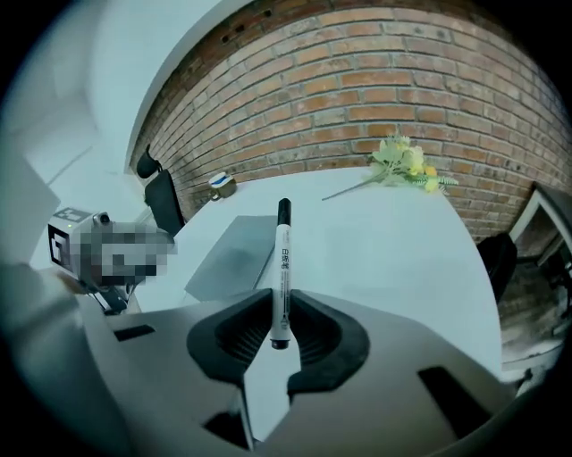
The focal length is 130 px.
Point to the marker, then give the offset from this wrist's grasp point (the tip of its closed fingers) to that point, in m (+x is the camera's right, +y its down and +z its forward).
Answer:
(282,262), offset (0.006, -0.017, 0.018)

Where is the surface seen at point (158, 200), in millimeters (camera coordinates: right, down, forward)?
(-886, -172, 746)

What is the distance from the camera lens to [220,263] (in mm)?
256

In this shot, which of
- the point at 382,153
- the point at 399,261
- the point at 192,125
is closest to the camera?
the point at 399,261

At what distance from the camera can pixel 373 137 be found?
0.378 m

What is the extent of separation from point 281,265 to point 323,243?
0.123 meters

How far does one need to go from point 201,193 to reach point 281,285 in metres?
1.164

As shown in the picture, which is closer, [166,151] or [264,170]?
[264,170]

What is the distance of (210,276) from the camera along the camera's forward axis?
0.239 meters

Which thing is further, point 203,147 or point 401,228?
point 203,147

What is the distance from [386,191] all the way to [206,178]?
101.8cm

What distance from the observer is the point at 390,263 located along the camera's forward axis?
0.520ft

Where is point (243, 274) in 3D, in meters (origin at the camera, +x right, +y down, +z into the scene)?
(-0.069, 0.086, 0.219)

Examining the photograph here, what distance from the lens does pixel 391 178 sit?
0.820 ft

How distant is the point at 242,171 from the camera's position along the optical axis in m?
0.709

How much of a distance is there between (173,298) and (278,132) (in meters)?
0.646

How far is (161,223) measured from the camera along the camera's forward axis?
83.9 cm

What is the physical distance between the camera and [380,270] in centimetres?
15.8
